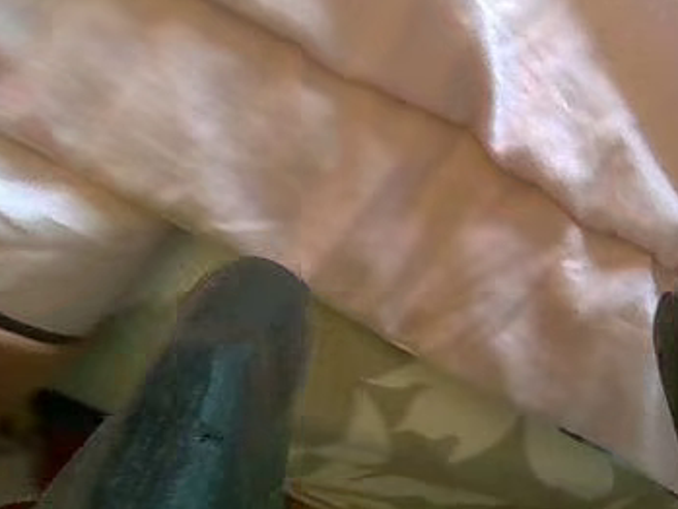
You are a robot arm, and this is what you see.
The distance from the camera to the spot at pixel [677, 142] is 0.179 meters.
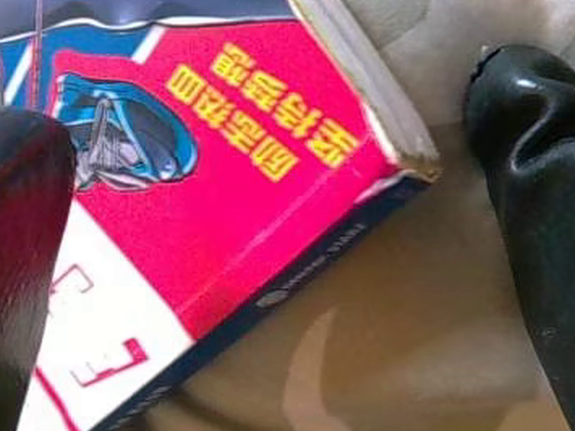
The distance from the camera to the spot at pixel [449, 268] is 0.103 meters.
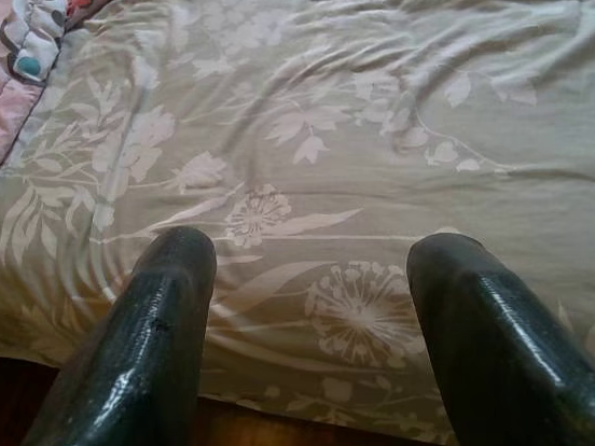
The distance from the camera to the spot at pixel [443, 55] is 0.399 meters.
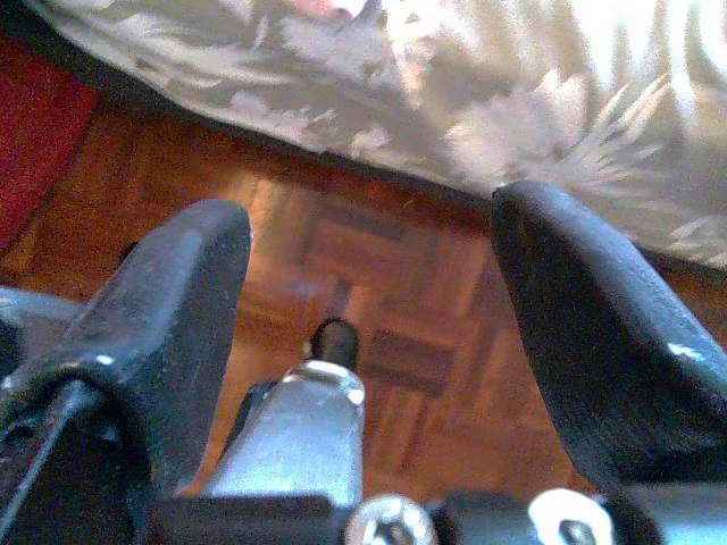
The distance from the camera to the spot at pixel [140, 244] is 0.072 meters.
